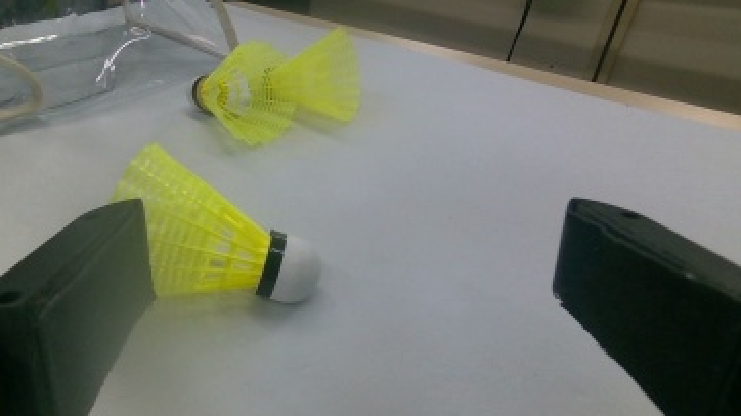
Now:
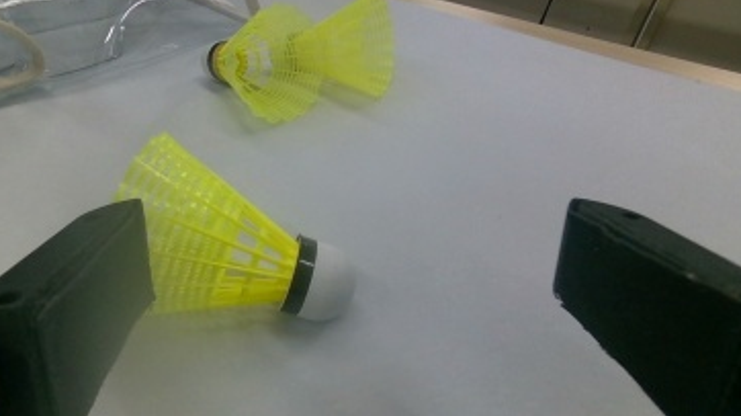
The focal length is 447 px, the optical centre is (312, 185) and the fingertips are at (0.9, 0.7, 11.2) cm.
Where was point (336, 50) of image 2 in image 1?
[308, 81]
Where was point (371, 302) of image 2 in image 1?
[336, 288]
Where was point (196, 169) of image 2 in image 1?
[182, 172]
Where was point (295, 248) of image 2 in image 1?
[268, 239]
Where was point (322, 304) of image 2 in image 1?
[291, 286]
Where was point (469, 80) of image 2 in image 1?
[429, 107]
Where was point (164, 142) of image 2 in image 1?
[155, 150]
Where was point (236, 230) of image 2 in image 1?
[217, 222]
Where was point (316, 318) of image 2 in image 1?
[286, 300]
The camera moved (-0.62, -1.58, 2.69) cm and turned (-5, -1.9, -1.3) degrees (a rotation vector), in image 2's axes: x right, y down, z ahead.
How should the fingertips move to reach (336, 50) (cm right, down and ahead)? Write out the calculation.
In image 1: (308, 81)
Lens distortion: small
Corrected for the turn = (308, 81) rotated by (5, 1.9, 1.3) degrees = (326, 39)
Shift in y = 39 - 50 = -11 px
Pixels from centre = 39 - 185 = -146 px
Depth = (focal length * move down - pixels from centre * move ahead) / shift = (447 * (-1.58) - (-146) * 2.69) / (-11) = (-706.26 - (-392.74)) / (-11) = -313.52 / (-11) = 28.5 cm
Right of the camera = (x - centre x) * depth / focal length = (336 - 312) * 28.5 / 447 = 1.5 cm
Down from the camera = (y - centre y) * depth / focal length = (50 - 185) * 28.5 / 447 = -8.6 cm
Offset = (right, down, depth) - fingertips = (1.5, -8.6, 28.5) - (0.9, 0.7, 11.2) = (0.6, -9.3, 17.3) cm
If I closed now, would that point be between the fingertips? no
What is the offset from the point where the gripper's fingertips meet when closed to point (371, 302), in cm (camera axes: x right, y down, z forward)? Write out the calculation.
In image 1: (336, 288)
Lens distortion: small
Corrected for the turn = (336, 288) rotated by (5, 1.9, 1.3) degrees = (349, 248)
Shift in y = 248 - 302 = -54 px
Pixels from centre = 248 - 185 = 63 px
Depth = (focal length * move down - pixels from centre * move ahead) / shift = (447 * (-1.58) - 63 * 2.69) / (-54) = (-706.26 - 169.47) / (-54) = -875.73 / (-54) = 16.2 cm
Right of the camera = (x - centre x) * depth / focal length = (371 - 312) * 16.2 / 447 = 2.1 cm
Down from the camera = (y - centre y) * depth / focal length = (302 - 185) * 16.2 / 447 = 4.2 cm
Offset = (right, down, depth) - fingertips = (2.1, 4.2, 16.2) - (0.9, 0.7, 11.2) = (1.2, 3.5, 5.0) cm
If I closed now, would that point be between the fingertips? no
